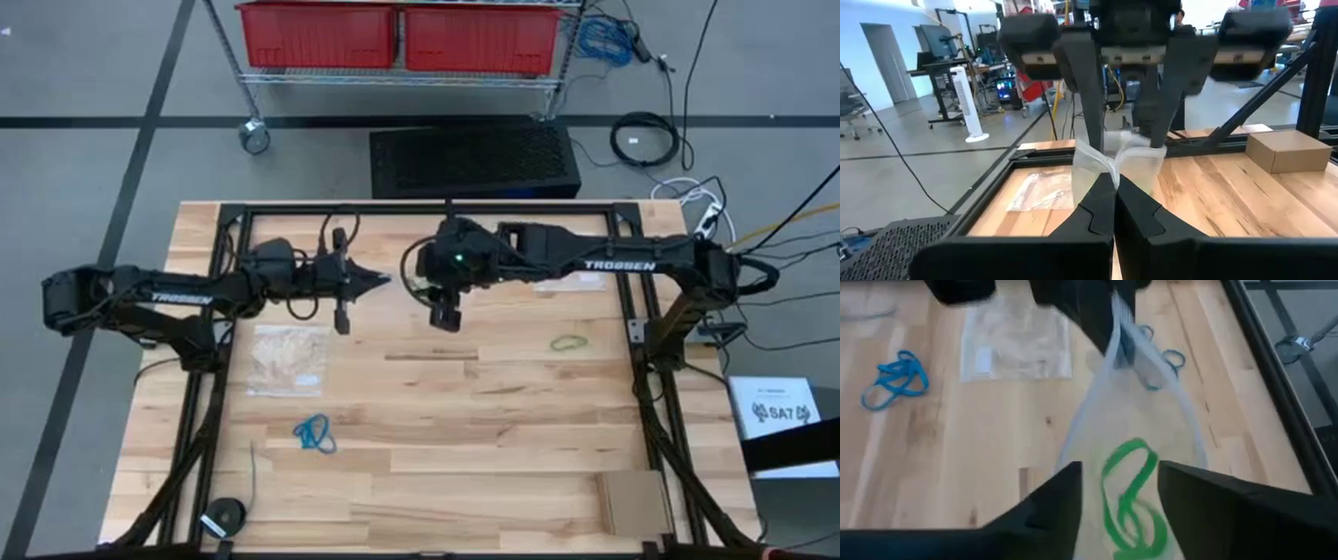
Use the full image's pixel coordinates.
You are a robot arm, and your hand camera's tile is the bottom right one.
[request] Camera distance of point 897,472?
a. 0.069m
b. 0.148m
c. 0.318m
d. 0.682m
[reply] c
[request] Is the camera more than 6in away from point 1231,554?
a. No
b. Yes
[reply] a
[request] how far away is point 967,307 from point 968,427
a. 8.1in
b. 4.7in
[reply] a
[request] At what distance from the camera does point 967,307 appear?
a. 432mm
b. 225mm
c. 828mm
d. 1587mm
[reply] a
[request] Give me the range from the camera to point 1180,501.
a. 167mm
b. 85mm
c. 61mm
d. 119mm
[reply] b
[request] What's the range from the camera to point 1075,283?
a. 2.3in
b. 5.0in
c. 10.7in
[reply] b
